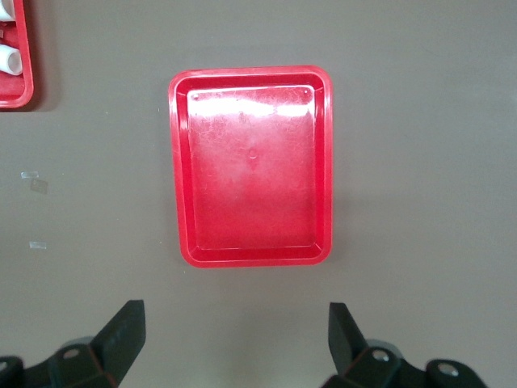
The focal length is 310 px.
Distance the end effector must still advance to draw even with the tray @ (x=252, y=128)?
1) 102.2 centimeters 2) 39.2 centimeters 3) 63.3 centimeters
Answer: 2)
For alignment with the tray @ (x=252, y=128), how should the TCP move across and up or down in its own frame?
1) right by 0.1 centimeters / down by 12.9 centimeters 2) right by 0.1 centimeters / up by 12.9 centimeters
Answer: 2)
